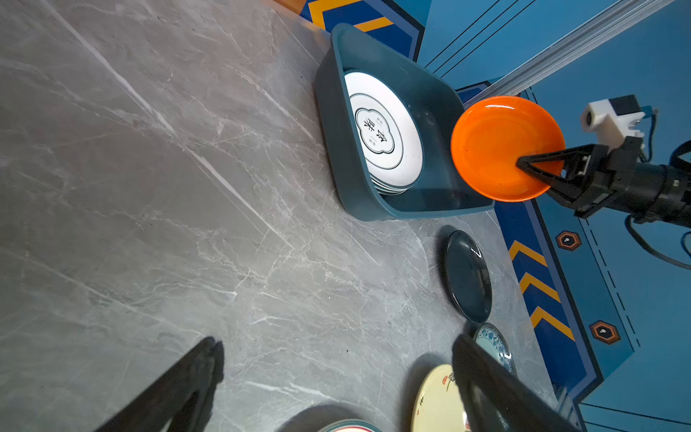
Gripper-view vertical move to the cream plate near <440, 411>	Down.
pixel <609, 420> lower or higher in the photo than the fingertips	Lower.
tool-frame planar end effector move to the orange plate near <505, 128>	266 millimetres right and 28 millimetres up.
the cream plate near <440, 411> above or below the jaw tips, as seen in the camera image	Below.
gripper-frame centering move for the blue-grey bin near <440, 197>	209 millimetres right and 101 millimetres down.
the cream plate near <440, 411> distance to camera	315 millimetres.
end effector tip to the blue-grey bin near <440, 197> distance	441 millimetres.
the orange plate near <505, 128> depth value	375 millimetres.
